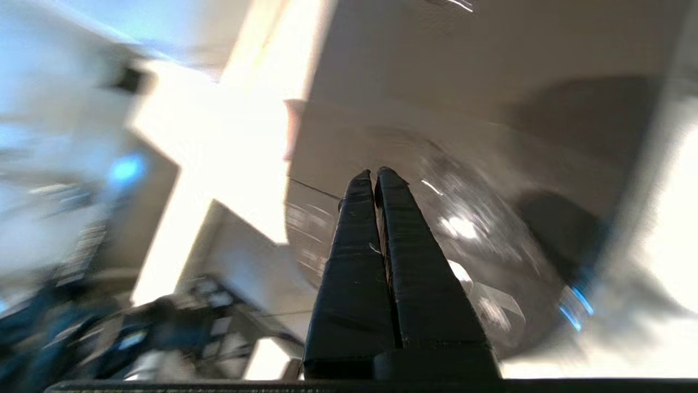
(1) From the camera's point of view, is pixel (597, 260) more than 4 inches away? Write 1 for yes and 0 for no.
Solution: 1
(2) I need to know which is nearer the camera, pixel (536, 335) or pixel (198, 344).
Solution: Pixel (536, 335).
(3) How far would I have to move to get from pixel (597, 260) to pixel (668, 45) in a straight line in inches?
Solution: 4.1 inches.
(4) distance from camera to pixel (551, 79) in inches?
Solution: 6.8 inches.
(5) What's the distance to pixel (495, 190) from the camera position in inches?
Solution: 7.3 inches.
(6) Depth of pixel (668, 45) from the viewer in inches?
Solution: 6.3 inches.
